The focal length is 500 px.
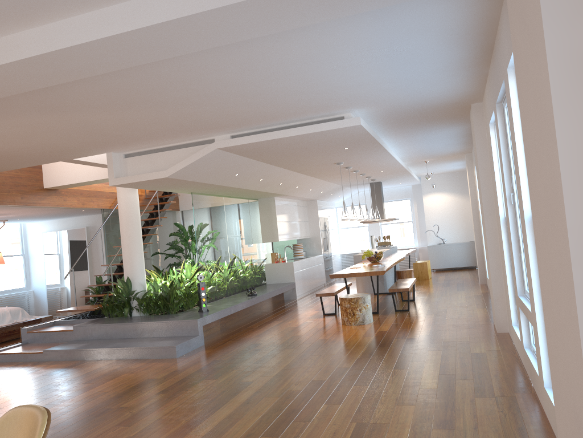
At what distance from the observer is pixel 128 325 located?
23.6 feet

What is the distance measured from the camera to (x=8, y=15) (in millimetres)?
2931

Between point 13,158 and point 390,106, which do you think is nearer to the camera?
point 390,106

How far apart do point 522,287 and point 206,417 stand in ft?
9.40

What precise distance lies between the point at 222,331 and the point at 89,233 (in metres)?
5.83

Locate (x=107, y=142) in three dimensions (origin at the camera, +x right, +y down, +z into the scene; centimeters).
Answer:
(-221, -92, 607)

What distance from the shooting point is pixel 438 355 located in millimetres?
5162

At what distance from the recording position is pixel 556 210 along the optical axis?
1.58 m

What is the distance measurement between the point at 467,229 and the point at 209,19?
12602 mm

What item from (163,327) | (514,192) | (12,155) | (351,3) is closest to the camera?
(351,3)

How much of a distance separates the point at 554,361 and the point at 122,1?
2850mm

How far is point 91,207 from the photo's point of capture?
31.2 feet

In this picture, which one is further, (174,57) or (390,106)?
(390,106)

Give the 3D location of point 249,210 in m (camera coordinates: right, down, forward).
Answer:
(-0.90, -0.18, 10.71)

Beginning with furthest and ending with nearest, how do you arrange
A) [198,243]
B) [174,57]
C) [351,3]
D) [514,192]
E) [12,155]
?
[198,243], [12,155], [514,192], [174,57], [351,3]

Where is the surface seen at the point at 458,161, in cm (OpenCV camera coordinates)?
(389, -133, 1175)

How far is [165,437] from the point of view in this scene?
367 cm

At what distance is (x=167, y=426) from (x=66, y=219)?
31.7 feet

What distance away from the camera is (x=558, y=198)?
1537 mm

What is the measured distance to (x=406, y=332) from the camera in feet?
21.2

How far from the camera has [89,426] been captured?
407 centimetres

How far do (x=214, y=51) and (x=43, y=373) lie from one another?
475cm

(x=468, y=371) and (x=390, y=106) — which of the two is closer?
(x=468, y=371)
